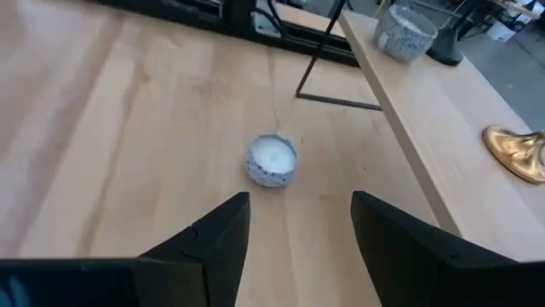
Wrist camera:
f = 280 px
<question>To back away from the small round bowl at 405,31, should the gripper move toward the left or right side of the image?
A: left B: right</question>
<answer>A</answer>
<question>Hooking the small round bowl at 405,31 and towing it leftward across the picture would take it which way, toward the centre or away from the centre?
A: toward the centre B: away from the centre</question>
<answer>A</answer>
